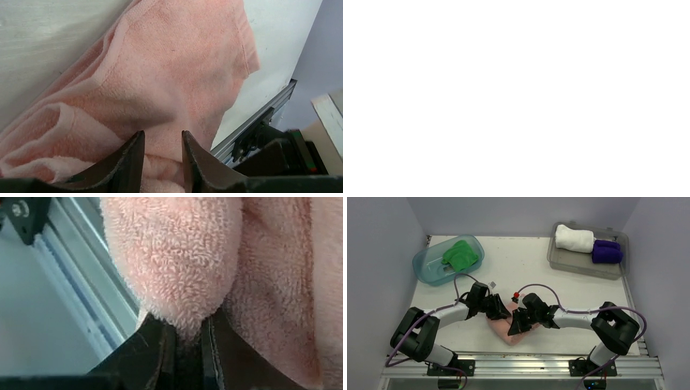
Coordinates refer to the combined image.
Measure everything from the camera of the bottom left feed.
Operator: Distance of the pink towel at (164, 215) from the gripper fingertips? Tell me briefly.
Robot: Around 5.1 cm to the pink towel at (164, 215).
